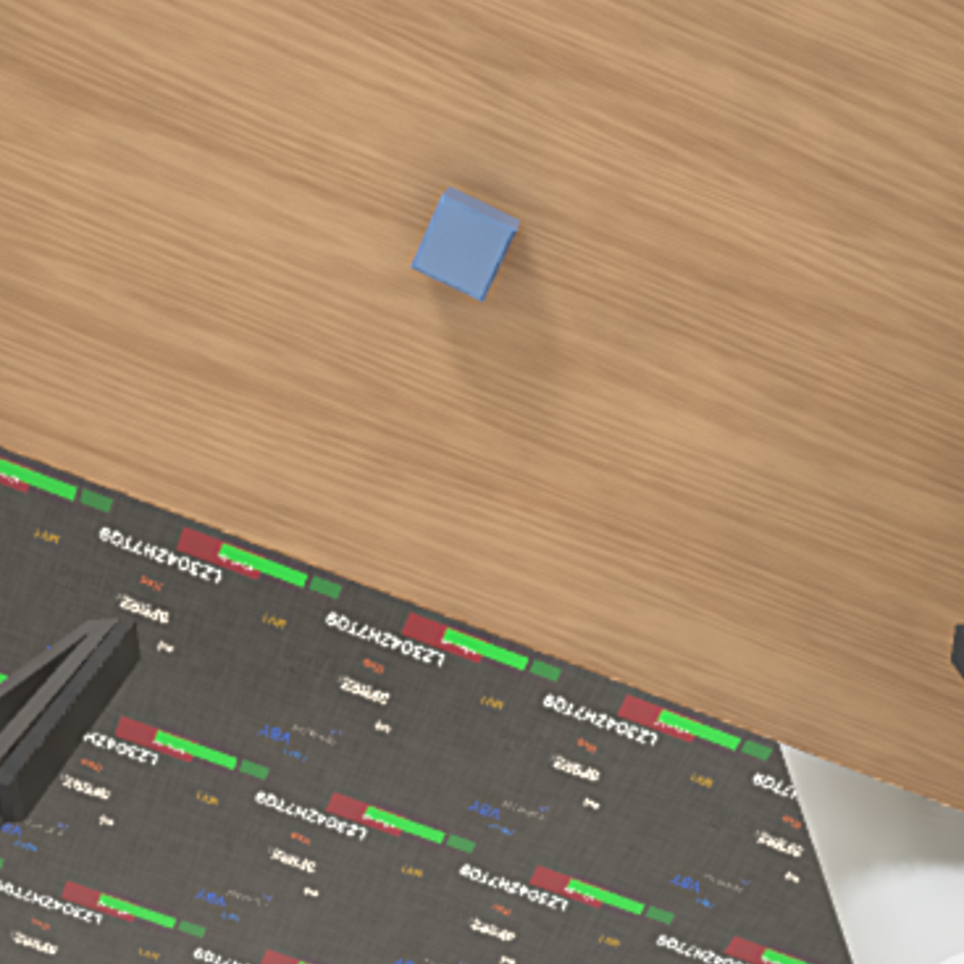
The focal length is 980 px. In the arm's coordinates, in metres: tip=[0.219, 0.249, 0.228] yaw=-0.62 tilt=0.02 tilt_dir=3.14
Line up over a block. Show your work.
Block: at (466, 242)
Going straight down, the gripper lands at: (553, 279)
Error right in the image ≈ -0.024 m
Error up in the image ≈ 0.015 m
Image right, in the arm's axes = (cos(yaw), sin(yaw)) = (cos(-0.62), sin(-0.62)) = (0.814, -0.581)
Image up, in the arm's axes = (-sin(yaw), cos(yaw)) = (0.581, 0.814)
Move = error right × image right + error up × image up = -0.024 × (0.814, -0.581) + 0.015 × (0.581, 0.814) = (-0.011, 0.026) m
New position = tip + move = (0.219, 0.249) + (-0.011, 0.026) = (0.208, 0.275) m
Length of the move = √((-0.011)² + 0.026²) = 0.028 m
Lined up before the move (within 0.02 m)? 0.028 ≥ 0.02, so no
